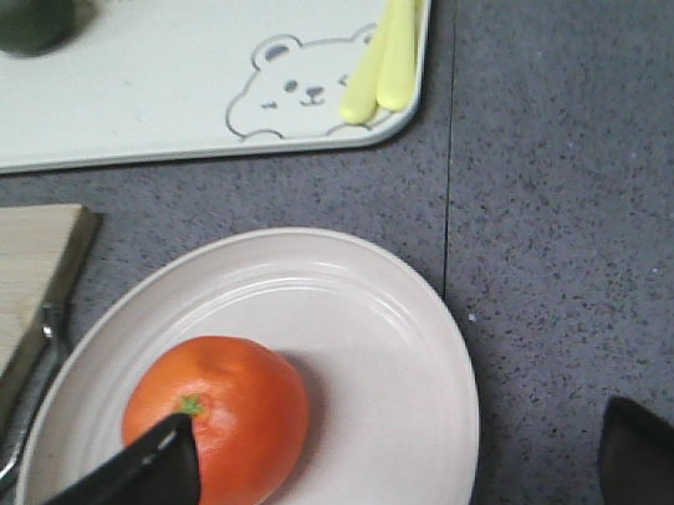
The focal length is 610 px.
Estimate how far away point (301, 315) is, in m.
0.303
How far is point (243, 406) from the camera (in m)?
0.228
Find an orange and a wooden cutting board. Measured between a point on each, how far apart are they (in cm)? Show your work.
Orange: pixel (241, 392), depth ≈ 23.0 cm
Wooden cutting board: pixel (45, 239), depth ≈ 35.3 cm
Difference across the image ≈ 15.7 cm
Depth difference = 35.3 - 23.0 = 12.3 cm
Total distance = sqrt(difference across the image^2 + depth difference^2) = sqrt(15.7^2 + 12.3^2) = 19.9 cm
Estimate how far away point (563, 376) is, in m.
0.264
